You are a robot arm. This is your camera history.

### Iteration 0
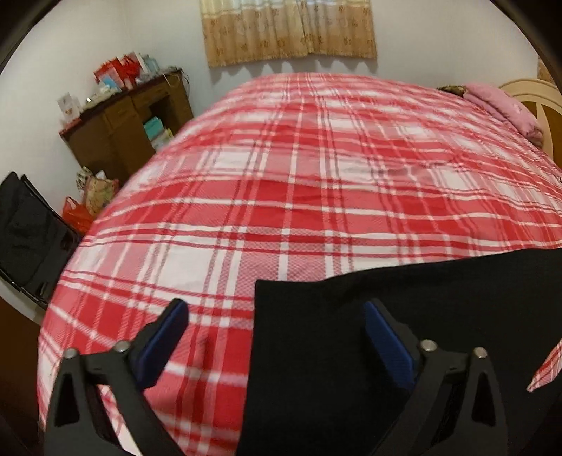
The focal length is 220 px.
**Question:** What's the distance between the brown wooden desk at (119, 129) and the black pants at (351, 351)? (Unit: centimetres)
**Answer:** Looks like 156.3 cm.

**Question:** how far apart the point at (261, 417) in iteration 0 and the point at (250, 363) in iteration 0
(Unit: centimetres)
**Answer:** approx 3.6 cm


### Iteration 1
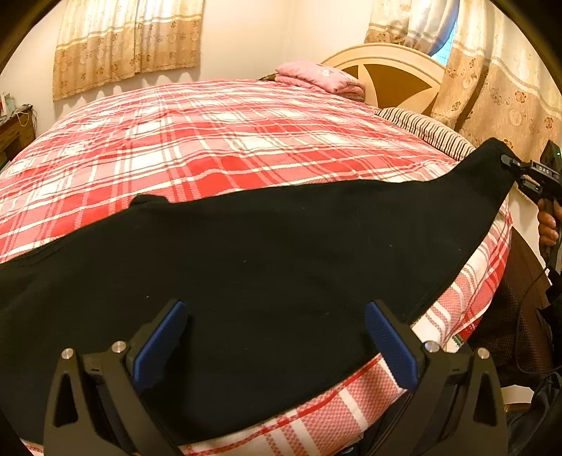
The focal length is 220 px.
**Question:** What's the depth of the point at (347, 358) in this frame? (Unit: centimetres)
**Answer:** Its depth is about 11.5 cm.

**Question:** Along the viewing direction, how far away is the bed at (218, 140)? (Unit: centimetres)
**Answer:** Estimated at 29.0 cm.

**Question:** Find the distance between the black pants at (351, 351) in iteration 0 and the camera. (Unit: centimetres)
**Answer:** 11.2 cm, roughly.

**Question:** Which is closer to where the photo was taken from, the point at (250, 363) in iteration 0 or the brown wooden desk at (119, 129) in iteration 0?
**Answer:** The nearer one is the point at (250, 363) in iteration 0.

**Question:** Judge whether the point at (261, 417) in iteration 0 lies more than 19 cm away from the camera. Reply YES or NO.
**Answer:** NO.

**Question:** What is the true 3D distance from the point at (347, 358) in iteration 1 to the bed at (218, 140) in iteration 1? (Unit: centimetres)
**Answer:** Around 31.2 cm.

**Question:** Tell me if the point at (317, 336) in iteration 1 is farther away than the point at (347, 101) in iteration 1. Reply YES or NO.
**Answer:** NO.

